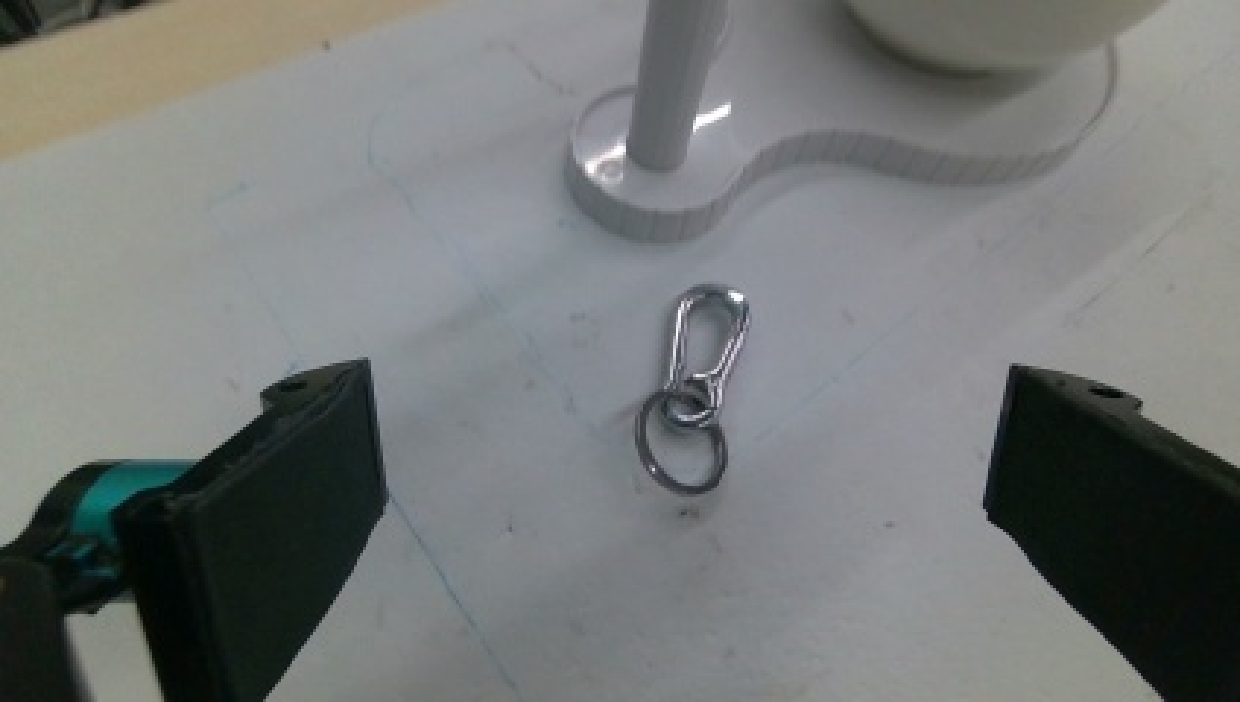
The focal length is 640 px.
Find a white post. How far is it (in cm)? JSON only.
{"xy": [694, 42], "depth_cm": 16.6}
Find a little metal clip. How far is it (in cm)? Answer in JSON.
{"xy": [685, 402], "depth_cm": 18.5}
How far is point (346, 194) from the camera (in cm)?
20.4
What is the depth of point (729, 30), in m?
0.242
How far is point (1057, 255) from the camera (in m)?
0.228
